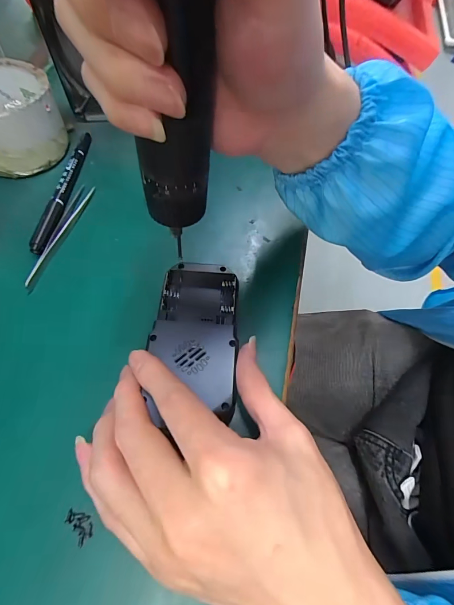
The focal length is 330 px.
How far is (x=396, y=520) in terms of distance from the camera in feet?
0.927

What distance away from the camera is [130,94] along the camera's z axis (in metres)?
0.115

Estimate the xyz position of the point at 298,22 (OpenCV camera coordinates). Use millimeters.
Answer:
(22, -85, 100)

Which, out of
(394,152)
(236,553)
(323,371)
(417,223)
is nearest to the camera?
(236,553)

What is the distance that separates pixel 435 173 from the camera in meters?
0.217

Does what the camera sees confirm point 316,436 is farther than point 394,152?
Yes

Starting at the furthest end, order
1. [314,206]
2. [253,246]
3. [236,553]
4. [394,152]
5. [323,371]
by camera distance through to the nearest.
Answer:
[323,371] → [253,246] → [314,206] → [394,152] → [236,553]

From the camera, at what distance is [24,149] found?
0.273 m

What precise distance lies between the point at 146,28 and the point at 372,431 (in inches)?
14.25

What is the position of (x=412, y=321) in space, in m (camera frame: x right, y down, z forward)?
(0.209, 0.022, 0.370)

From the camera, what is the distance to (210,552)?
0.128 meters

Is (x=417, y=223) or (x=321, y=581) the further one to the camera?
(x=417, y=223)

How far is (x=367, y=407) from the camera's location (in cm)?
36.5

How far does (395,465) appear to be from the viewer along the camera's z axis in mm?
307

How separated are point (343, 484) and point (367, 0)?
54.3 centimetres

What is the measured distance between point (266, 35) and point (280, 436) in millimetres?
166

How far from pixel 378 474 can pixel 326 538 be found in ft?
0.661

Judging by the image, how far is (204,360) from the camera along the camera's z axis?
202mm

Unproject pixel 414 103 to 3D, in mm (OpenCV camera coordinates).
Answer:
(98, -104, 171)

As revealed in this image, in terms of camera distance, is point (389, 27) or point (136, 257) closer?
point (136, 257)

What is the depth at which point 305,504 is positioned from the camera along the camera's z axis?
0.140m

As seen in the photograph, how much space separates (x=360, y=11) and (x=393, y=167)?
1.143 feet

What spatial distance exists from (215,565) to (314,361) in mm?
264
